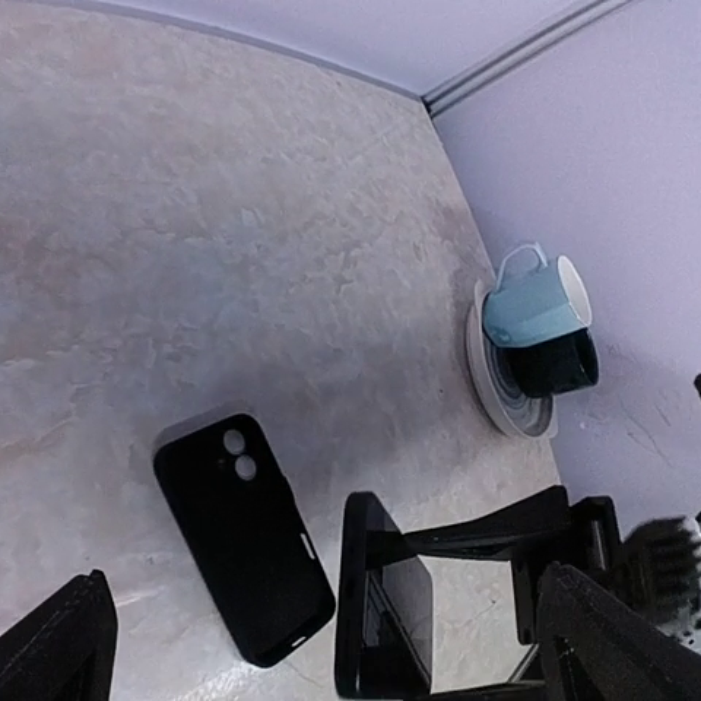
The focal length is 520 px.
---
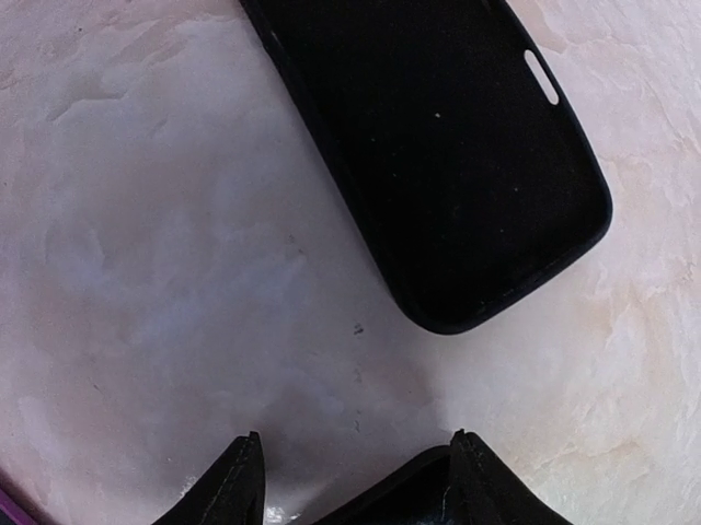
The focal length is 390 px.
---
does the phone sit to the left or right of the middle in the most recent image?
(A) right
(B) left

(A)

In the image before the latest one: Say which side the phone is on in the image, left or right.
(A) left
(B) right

(A)

